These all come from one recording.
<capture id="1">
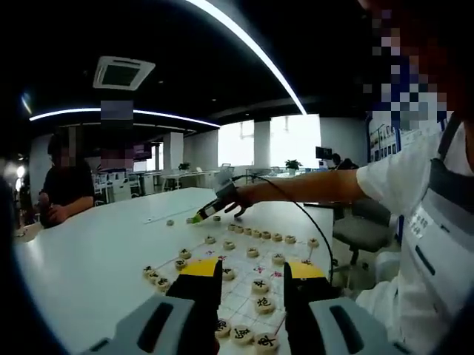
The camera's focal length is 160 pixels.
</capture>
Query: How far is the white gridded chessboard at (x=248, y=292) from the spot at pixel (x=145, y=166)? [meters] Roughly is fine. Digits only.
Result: 3.4
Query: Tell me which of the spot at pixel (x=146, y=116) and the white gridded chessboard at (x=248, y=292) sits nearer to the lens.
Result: white gridded chessboard at (x=248, y=292)
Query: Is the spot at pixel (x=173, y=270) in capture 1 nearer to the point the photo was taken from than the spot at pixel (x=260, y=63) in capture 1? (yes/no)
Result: Yes.
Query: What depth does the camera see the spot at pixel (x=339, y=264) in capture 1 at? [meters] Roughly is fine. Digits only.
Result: 1.2
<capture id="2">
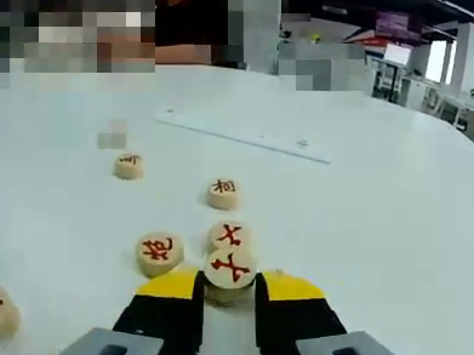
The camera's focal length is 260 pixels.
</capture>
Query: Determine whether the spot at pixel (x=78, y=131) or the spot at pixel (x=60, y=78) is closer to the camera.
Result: spot at pixel (x=78, y=131)
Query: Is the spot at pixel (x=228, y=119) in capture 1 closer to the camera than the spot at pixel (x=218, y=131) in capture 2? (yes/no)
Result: No.
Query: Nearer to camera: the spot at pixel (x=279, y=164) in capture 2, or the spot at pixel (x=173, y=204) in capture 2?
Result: spot at pixel (x=173, y=204) in capture 2
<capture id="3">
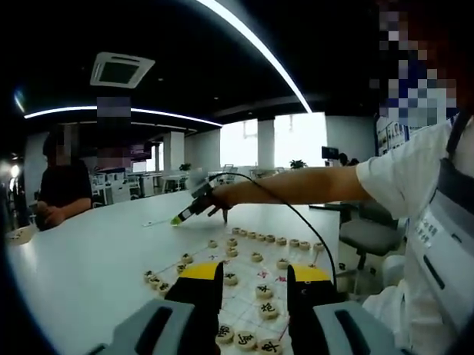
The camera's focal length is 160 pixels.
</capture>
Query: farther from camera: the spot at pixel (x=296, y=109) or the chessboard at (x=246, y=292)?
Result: spot at pixel (x=296, y=109)
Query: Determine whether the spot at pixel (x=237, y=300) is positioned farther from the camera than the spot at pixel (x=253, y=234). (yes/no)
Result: No.
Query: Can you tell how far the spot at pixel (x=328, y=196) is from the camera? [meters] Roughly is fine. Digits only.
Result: 0.3
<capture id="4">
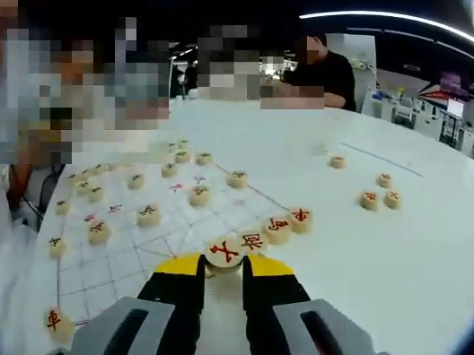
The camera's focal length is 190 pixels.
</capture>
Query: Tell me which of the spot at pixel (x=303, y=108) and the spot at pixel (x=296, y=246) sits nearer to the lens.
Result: spot at pixel (x=296, y=246)
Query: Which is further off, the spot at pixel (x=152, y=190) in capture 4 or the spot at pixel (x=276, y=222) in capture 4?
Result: spot at pixel (x=152, y=190) in capture 4
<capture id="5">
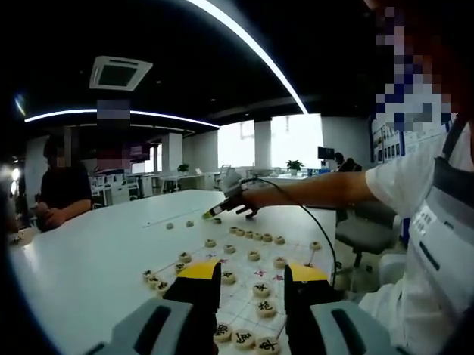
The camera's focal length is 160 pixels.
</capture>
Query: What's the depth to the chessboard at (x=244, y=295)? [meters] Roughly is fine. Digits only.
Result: 0.2
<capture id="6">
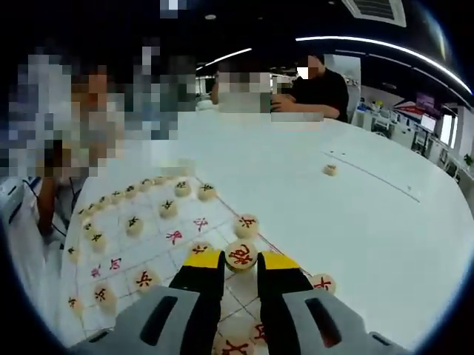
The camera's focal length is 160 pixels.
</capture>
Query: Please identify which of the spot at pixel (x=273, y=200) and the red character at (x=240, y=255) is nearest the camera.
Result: red character at (x=240, y=255)
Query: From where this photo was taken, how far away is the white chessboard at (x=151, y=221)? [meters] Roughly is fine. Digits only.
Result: 0.2
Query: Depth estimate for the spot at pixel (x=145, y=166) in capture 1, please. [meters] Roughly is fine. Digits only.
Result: 2.8
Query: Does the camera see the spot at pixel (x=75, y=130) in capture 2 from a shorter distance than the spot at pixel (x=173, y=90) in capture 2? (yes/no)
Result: Yes.
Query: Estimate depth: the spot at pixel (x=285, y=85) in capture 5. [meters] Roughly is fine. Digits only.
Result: 2.6
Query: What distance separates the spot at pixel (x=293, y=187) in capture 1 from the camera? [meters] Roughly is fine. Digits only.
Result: 0.4
